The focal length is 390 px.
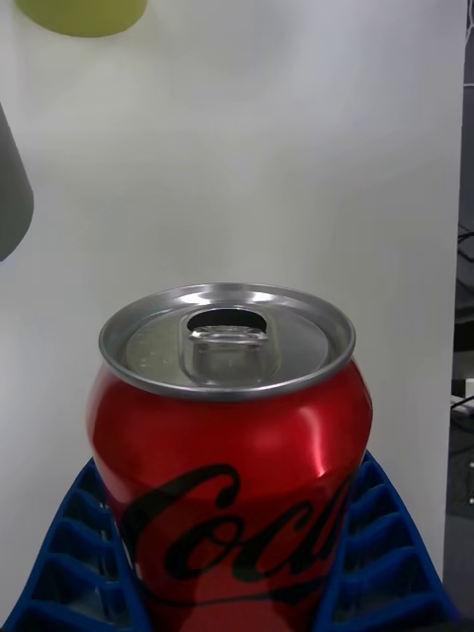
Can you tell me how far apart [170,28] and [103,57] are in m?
0.099

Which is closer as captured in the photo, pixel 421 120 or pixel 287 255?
pixel 287 255

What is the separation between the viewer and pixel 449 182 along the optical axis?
474mm

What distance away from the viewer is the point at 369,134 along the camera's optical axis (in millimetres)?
477

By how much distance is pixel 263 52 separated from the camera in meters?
0.491

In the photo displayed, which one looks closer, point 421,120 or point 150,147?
point 150,147

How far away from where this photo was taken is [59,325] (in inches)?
13.28

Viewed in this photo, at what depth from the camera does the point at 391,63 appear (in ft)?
1.725

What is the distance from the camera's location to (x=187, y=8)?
0.494 m

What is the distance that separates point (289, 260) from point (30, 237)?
25.1cm

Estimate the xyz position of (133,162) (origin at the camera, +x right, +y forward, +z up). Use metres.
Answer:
(-0.107, 0.405, 0.163)

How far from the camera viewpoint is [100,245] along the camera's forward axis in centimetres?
36.8

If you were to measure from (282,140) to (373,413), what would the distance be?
0.317 meters

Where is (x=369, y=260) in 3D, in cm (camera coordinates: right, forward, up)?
(14.4, 41.7, 6.2)

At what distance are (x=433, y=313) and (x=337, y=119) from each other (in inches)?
10.33

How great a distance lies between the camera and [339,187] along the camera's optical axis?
0.442 m

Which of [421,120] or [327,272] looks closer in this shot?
[327,272]

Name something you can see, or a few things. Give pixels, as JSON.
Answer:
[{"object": "can", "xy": [231, 444]}]
